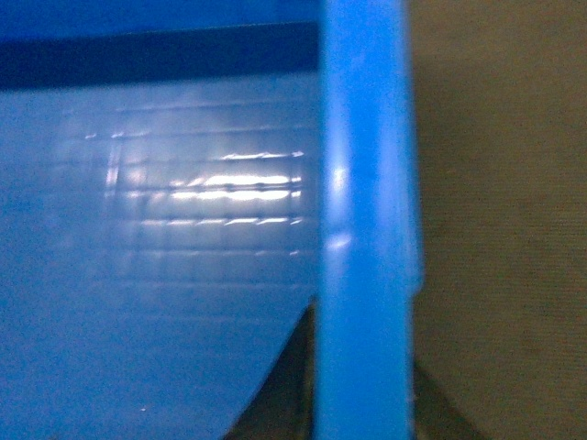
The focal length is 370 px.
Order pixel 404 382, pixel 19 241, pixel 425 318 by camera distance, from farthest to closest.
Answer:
1. pixel 19 241
2. pixel 425 318
3. pixel 404 382

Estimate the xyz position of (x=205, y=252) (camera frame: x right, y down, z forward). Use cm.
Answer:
(-6.0, 1.6, 23.4)

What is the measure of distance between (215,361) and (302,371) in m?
0.166

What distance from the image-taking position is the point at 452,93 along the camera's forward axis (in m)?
0.257

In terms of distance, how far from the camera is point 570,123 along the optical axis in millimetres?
240

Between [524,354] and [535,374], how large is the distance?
0.012m

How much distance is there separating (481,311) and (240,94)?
0.694 feet

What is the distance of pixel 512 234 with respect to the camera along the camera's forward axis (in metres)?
0.228

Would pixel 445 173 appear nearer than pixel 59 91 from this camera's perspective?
Yes

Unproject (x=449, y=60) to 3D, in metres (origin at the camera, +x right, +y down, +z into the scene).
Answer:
(0.108, -0.120, 0.263)

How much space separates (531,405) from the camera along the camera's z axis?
207mm

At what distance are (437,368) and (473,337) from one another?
0.093 feet

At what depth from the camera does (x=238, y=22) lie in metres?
0.263

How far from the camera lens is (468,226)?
0.233 meters

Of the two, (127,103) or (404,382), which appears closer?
(404,382)

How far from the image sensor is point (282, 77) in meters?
0.254

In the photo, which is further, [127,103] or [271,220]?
[127,103]

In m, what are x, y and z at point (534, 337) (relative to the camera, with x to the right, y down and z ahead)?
(0.137, 0.065, 0.214)

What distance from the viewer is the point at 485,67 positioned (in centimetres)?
25.8

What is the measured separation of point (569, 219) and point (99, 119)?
1.064ft

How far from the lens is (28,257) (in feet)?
0.819

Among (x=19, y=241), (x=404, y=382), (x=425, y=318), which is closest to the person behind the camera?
(x=404, y=382)

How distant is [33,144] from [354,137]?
28.7 cm
